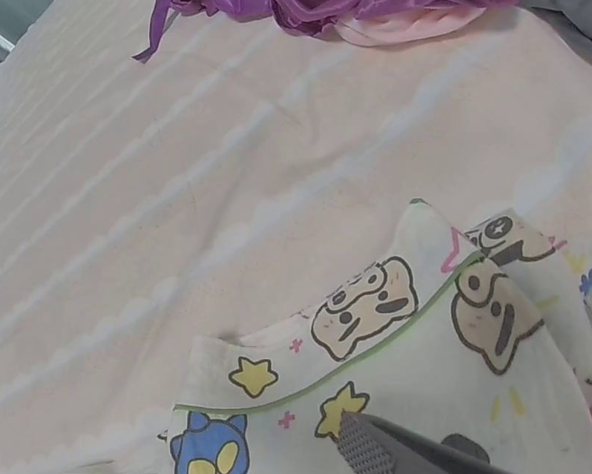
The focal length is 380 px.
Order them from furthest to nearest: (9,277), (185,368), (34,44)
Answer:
(34,44), (9,277), (185,368)

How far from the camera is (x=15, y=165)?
0.446 metres

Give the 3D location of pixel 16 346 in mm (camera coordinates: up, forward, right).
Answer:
(-106, 279, -248)

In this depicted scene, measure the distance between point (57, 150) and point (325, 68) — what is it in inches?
13.08

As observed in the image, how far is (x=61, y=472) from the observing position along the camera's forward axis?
20.4cm

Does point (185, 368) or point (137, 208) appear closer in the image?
point (185, 368)

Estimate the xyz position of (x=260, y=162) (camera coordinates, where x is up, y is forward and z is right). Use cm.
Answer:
(4.7, 24.7, -2.1)

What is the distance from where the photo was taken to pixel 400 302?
16.4cm

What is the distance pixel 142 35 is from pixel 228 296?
1.223 feet

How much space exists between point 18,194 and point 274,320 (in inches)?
16.07

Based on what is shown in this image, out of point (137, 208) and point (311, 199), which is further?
point (137, 208)

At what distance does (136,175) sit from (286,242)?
0.529 ft

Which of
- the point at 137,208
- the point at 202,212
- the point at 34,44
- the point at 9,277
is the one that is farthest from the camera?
the point at 34,44

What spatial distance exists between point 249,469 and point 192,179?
0.194 m

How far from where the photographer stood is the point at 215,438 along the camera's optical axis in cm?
15.5

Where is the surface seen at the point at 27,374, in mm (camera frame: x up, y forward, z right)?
(-122, 258, -218)

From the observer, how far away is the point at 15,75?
684 mm

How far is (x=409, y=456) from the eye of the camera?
7.6 centimetres

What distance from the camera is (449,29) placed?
216 millimetres

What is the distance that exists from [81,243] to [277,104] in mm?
203

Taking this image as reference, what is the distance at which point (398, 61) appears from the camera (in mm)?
235

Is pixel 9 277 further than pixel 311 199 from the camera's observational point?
Yes

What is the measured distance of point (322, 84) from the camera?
0.254m
